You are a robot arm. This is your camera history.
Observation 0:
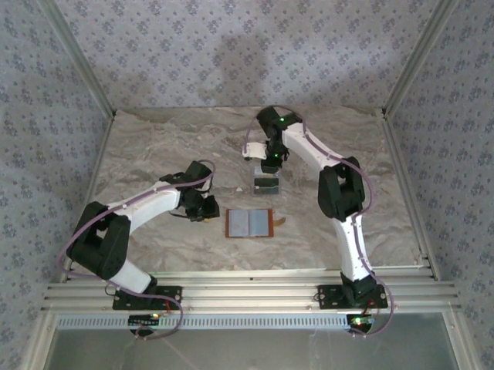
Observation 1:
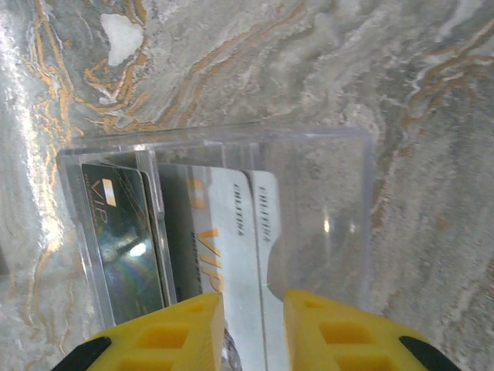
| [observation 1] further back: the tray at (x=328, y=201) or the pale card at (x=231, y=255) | The tray. |
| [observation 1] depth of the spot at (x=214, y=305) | 7.8 cm. |
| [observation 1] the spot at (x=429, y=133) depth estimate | 15.4 cm. |
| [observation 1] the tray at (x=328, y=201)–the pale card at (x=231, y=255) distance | 7.4 cm. |
